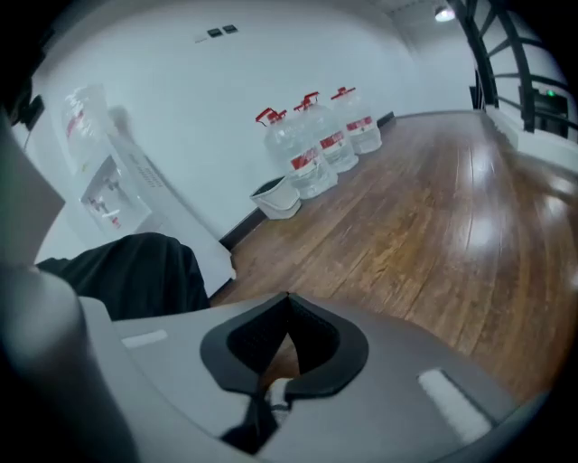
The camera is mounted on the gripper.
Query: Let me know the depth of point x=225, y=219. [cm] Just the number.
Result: 81.8
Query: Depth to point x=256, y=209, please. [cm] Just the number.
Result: 89.0
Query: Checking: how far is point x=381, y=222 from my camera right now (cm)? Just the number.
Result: 43.2
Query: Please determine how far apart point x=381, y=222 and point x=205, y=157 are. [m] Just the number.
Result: 0.934
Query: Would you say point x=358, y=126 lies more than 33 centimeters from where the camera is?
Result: yes
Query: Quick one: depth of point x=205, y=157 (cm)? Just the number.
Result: 66.1
